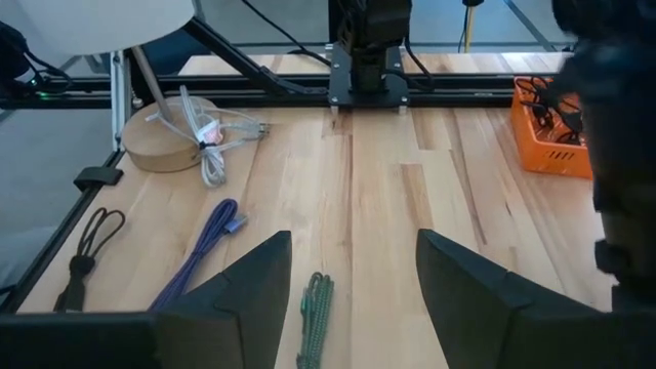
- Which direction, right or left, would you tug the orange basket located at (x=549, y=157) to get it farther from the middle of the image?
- right
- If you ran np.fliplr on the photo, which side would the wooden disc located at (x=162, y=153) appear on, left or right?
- right
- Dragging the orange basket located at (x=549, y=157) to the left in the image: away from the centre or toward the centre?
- toward the centre
